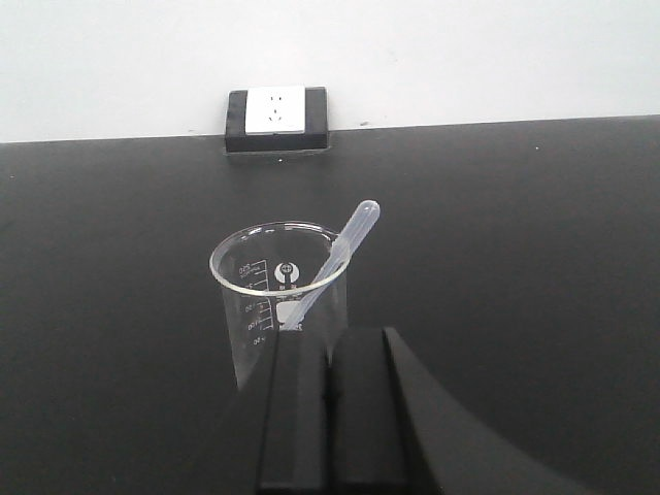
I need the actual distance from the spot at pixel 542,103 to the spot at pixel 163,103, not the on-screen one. 0.590 meters
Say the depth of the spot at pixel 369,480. 0.073 meters
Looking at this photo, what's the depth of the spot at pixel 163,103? 0.796 meters
